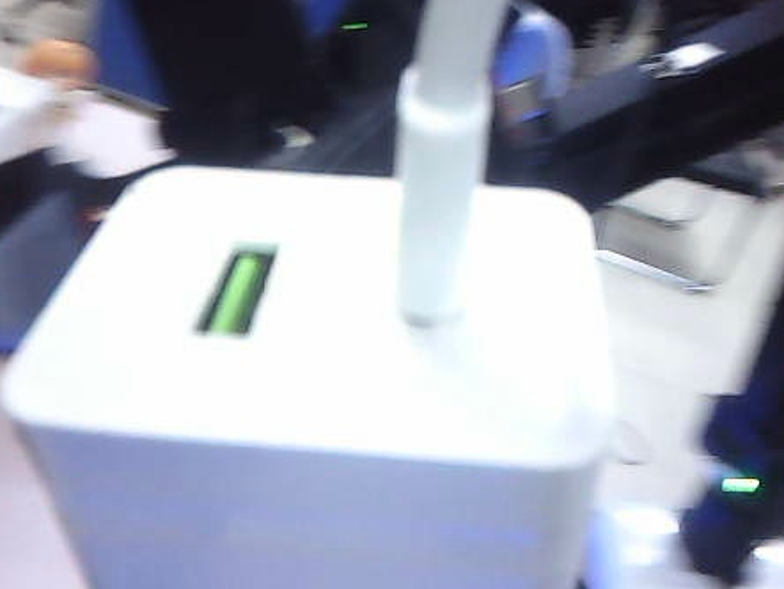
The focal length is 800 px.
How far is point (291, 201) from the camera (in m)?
0.074
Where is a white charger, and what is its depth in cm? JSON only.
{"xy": [313, 401], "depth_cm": 5.8}
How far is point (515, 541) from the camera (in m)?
0.061
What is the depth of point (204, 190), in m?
0.076
